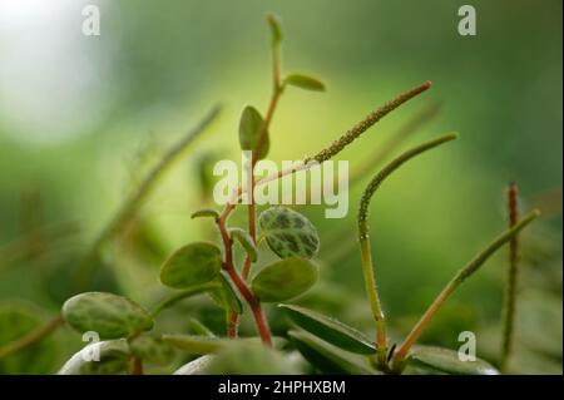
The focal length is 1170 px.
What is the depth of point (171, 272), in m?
0.14
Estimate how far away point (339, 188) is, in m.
0.22
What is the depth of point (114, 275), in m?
0.22
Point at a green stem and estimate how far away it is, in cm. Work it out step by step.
Location: (255, 161)
Edge pixels: (232, 336), (277, 40)
Apparent size = √((277 - 232)² + (336 - 40)²) = 299 px
Real size ≈ 3.6 cm
Distance = focal length · real size / apparent size = 1170 · 3.6 / 299 = 14.1 cm
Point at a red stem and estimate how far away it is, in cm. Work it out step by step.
Location: (241, 282)
Edge pixels: (219, 218), (268, 345)
Apparent size = √((268 - 219)² + (345 - 218)²) = 136 px
Real size ≈ 1.6 cm
Distance = focal length · real size / apparent size = 1170 · 1.6 / 136 = 13.8 cm
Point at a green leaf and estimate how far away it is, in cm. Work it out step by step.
Location: (330, 330)
Edge pixels: (278, 306), (375, 351)
Apparent size = √((375 - 278)² + (351 - 306)²) = 107 px
Real size ≈ 1.3 cm
Distance = focal length · real size / apparent size = 1170 · 1.3 / 107 = 14.2 cm
